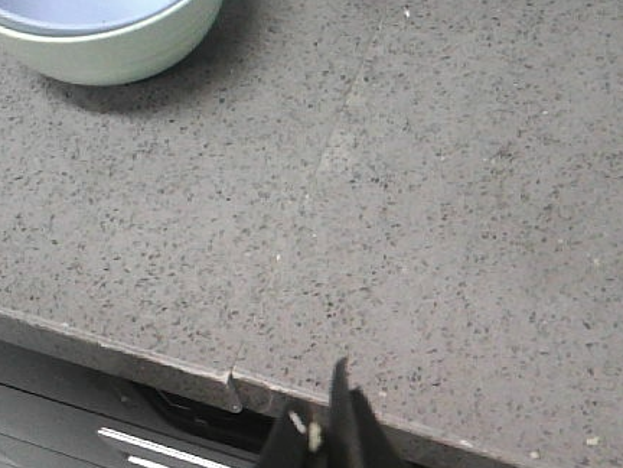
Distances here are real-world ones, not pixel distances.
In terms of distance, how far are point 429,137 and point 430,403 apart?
0.438 feet

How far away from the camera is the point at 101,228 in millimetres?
326

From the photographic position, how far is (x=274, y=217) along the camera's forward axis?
32.2cm

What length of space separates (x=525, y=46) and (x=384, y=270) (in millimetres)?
153

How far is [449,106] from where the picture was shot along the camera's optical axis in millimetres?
351

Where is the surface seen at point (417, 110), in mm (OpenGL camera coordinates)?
(52, 61, -351)

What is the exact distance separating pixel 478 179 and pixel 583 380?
0.102 meters

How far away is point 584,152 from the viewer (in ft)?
1.079

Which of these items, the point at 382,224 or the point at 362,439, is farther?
the point at 382,224

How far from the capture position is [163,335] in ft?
0.962

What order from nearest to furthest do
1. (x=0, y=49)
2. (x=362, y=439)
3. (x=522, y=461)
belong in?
(x=362, y=439) → (x=522, y=461) → (x=0, y=49)

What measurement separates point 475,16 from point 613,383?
21.1 cm

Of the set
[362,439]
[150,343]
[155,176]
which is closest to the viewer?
[362,439]

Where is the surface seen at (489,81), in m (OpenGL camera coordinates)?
(0.090, 0.076, -0.358)

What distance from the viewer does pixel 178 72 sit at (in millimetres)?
380

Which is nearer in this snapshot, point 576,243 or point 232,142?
point 576,243

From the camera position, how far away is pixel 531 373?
27.1 centimetres

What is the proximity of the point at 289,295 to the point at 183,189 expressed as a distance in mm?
78

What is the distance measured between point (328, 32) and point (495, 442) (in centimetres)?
23.4

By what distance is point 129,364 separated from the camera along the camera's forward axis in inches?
11.72

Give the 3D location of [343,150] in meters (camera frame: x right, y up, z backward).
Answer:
(0.016, 0.040, -0.341)

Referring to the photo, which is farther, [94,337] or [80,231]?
[80,231]

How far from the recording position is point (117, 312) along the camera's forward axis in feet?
0.988
